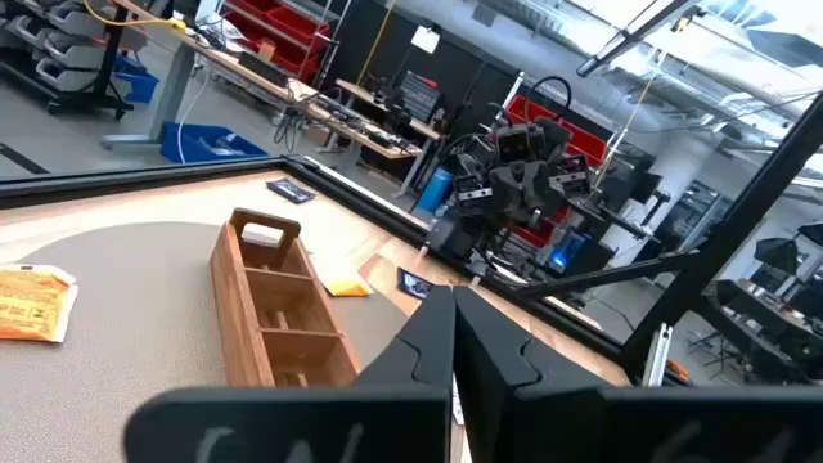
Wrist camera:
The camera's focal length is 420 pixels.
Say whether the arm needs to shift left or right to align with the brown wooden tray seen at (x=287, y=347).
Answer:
left
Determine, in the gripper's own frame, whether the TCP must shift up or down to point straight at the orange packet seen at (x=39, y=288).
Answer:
down
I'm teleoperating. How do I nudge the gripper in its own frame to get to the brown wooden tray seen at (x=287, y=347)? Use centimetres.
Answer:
left by 10.2, down by 12.2, forward by 15.6
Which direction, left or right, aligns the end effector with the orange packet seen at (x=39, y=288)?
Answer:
left
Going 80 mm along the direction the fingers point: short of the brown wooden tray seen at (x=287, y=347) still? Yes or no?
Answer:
Yes.
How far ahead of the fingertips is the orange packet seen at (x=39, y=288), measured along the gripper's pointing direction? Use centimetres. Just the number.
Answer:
15.6
